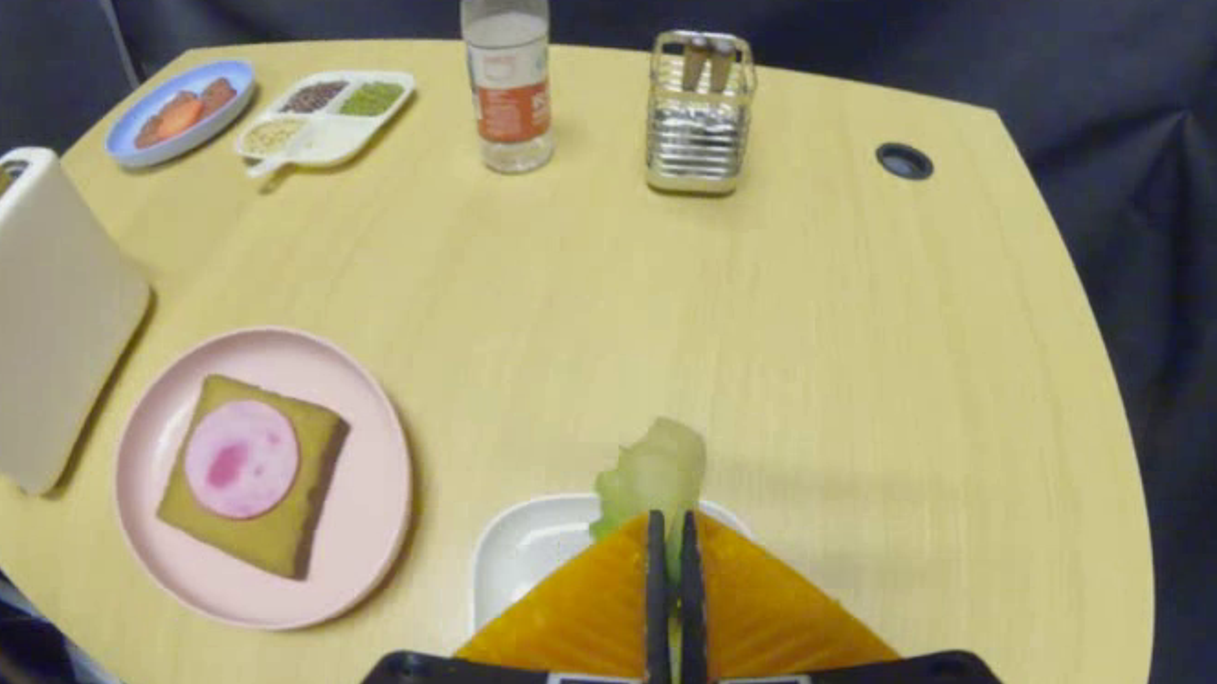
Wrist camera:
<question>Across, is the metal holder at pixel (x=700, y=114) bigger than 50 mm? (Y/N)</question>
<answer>Y</answer>
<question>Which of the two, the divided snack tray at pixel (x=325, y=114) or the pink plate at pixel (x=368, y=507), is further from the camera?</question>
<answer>The divided snack tray is deeper.</answer>
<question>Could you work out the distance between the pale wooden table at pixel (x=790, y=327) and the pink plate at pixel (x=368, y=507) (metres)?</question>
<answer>About 0.276 m apart.</answer>
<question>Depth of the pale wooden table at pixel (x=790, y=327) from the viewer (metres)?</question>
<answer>The pale wooden table at pixel (x=790, y=327) sits about 0.368 m away.</answer>
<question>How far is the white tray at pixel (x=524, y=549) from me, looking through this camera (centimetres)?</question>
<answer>Looks like 24.6 cm.</answer>
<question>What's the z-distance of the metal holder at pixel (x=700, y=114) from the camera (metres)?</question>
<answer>Somewhere near 0.409 m.</answer>
